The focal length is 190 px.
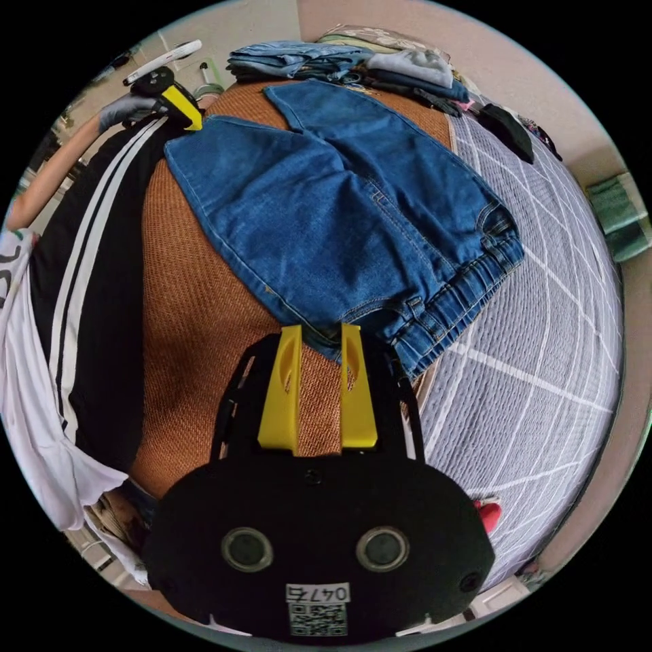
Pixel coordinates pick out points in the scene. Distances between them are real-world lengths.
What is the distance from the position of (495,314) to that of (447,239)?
0.135m

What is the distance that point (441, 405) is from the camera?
0.227 metres

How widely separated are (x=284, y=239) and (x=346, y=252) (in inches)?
3.18

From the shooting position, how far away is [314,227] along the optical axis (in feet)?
0.718

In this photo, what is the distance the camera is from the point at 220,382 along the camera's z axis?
0.720ft

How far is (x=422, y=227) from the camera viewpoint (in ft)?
0.702

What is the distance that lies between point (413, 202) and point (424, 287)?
0.128 metres

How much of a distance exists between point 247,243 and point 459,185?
0.344 meters

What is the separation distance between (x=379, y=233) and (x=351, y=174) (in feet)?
0.351

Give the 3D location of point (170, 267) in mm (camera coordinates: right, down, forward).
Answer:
(-252, -99, 230)

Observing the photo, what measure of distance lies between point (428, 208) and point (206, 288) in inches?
13.04

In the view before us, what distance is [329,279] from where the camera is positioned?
21.8cm

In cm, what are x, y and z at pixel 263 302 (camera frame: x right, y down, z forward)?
(-8.1, -3.4, 22.6)

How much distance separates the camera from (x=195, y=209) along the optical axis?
0.233 metres

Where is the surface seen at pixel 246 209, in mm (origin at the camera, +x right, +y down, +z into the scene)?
(-117, -171, 223)

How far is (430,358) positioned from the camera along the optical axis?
20.0 centimetres

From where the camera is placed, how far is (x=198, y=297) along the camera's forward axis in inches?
9.01

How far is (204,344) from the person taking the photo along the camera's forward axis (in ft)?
0.737
